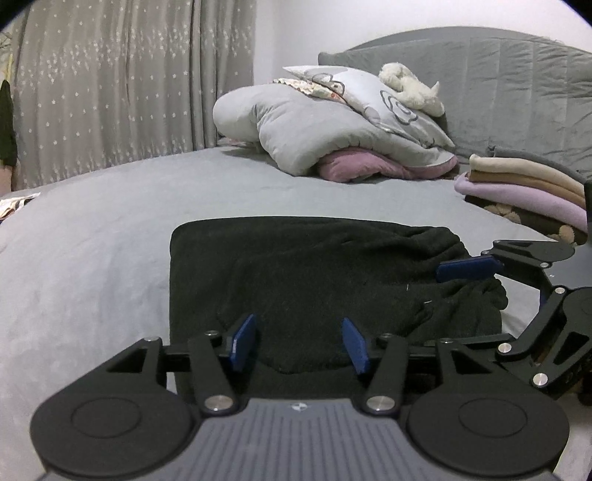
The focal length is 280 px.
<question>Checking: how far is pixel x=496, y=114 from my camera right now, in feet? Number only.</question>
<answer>2.2</answer>
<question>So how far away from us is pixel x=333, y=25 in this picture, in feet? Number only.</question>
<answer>4.5</answer>
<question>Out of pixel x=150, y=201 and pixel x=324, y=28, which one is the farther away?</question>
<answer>pixel x=324, y=28</answer>
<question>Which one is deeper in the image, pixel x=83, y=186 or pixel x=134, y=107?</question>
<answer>pixel x=134, y=107</answer>
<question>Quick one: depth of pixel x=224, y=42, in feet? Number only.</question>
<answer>6.0</answer>
